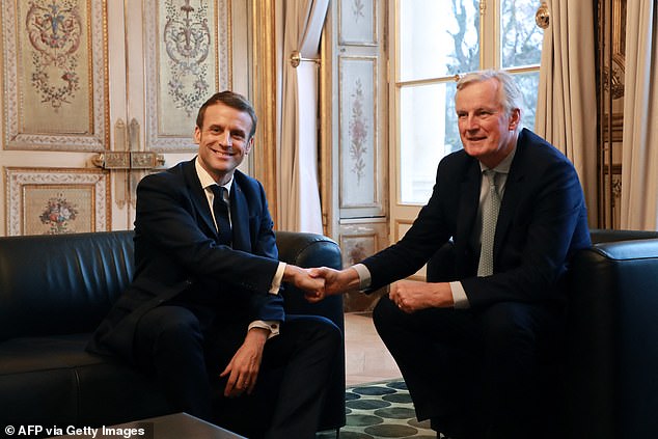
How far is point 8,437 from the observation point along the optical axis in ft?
7.11

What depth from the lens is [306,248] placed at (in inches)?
108

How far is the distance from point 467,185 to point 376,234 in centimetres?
291

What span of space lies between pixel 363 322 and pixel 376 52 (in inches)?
67.4

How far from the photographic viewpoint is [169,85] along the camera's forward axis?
17.3ft

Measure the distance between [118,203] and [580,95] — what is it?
2.77m

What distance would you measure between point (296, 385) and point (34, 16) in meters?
3.41

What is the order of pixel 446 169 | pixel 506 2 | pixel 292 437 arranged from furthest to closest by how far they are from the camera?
pixel 506 2 > pixel 446 169 > pixel 292 437

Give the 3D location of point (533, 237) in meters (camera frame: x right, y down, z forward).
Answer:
(0.57, 0.05, 2.39)

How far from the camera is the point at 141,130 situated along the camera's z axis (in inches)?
204

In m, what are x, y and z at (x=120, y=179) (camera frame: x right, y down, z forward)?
(-1.24, -0.24, 5.11)

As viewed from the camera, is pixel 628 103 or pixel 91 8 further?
pixel 91 8

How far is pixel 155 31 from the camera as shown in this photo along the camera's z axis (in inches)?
206

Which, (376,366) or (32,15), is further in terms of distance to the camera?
(32,15)

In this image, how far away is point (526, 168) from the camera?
2480mm

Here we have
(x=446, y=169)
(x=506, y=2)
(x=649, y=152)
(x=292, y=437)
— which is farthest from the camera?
(x=506, y=2)

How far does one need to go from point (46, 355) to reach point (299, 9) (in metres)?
3.51

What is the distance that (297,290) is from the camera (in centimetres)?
271

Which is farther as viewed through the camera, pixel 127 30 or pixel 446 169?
pixel 127 30

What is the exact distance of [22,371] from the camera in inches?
87.5

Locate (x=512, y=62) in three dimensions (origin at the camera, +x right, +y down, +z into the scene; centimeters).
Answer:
(100, -86, 467)

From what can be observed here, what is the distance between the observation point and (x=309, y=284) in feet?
8.27

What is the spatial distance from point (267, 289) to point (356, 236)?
10.2 feet
